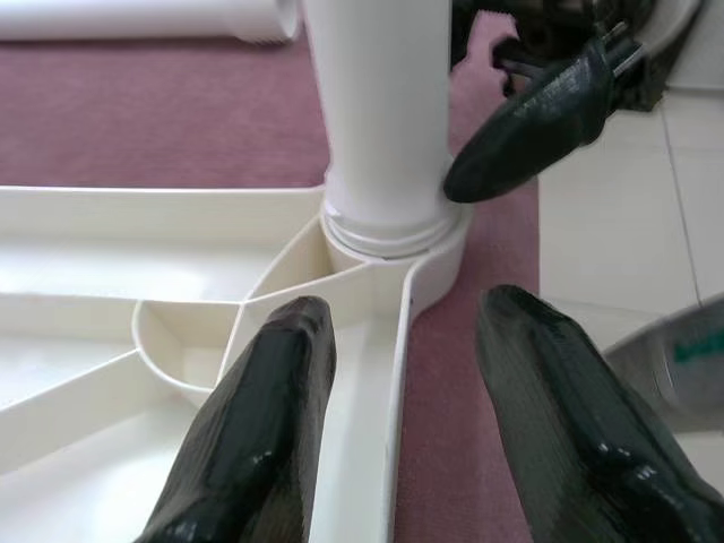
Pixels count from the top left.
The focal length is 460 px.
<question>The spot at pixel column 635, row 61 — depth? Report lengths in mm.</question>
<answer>161</answer>
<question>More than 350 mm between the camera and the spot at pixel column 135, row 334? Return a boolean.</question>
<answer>false</answer>
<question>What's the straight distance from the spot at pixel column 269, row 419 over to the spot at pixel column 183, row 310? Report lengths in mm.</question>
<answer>124</answer>
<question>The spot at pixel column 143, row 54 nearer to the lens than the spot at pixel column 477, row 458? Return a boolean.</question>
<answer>false</answer>
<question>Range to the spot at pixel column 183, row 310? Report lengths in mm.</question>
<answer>171</answer>
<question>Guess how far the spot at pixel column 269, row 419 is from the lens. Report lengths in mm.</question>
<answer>60</answer>
